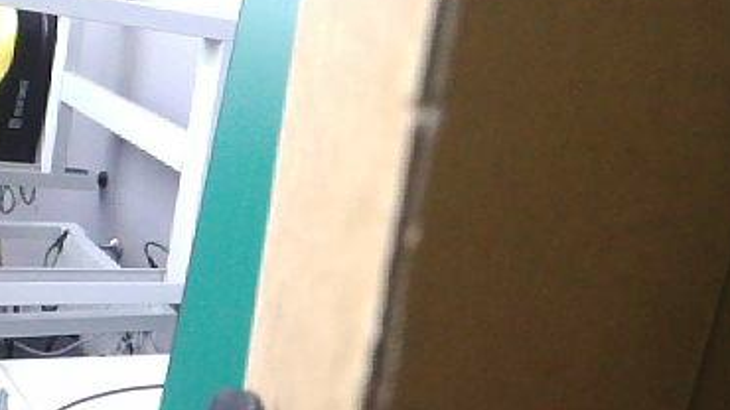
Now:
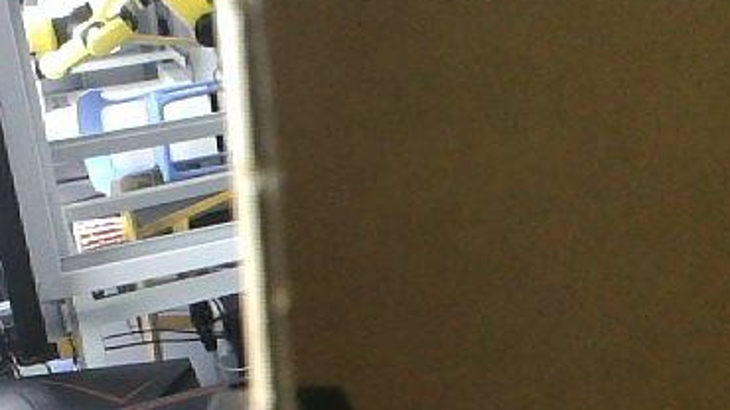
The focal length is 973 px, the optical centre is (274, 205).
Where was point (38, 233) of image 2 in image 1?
out of view
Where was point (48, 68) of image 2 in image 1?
out of view
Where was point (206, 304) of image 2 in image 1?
out of view
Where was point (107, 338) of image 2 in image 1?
out of view
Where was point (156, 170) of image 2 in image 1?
out of view
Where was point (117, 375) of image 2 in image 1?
out of view
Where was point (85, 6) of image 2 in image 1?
out of view
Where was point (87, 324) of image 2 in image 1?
out of view
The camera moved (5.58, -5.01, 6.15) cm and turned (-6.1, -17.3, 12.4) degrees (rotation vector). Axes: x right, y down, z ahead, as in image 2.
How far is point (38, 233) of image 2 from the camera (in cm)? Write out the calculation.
Same point in image 1: out of view, so can't triangulate
Estimated depth ≈ 178.9 cm
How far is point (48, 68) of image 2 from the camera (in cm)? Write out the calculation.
Same point in image 1: out of view, so can't triangulate
Estimated depth ≈ 348.7 cm
